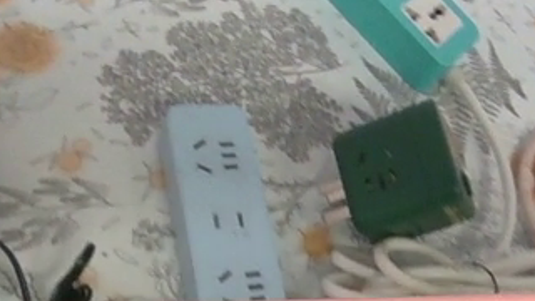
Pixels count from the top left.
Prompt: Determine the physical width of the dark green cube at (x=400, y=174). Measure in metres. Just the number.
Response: 0.057

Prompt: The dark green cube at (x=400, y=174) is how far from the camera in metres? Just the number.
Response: 0.364

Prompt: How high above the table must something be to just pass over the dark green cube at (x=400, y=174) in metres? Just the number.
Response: 0.075

